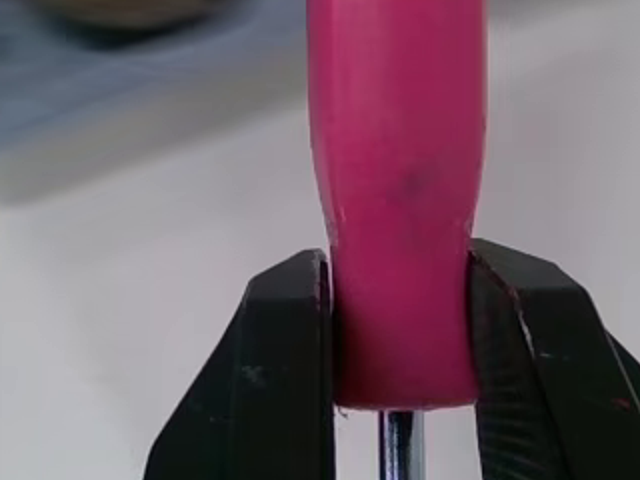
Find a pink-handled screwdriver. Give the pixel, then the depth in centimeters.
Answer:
(397, 29), 8.2 centimeters

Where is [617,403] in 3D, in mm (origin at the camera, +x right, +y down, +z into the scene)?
(25, 14, 66)

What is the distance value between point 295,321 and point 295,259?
0.64 inches

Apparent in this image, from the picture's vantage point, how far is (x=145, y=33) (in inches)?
6.75

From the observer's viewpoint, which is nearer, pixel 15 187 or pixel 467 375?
pixel 467 375

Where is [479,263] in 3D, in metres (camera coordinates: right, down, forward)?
(0.018, 0.002, 0.088)

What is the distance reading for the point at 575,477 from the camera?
0.06 m

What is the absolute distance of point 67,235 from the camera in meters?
0.20

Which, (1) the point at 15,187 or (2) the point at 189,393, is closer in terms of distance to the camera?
(2) the point at 189,393

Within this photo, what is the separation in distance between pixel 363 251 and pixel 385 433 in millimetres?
26

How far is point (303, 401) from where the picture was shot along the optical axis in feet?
0.22

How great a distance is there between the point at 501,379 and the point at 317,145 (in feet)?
0.11

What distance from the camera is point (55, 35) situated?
0.18m

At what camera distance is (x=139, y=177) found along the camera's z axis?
0.19 m

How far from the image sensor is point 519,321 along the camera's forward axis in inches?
2.95

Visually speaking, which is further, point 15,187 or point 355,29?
point 15,187

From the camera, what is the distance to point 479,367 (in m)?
0.09

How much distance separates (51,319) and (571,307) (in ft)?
0.52
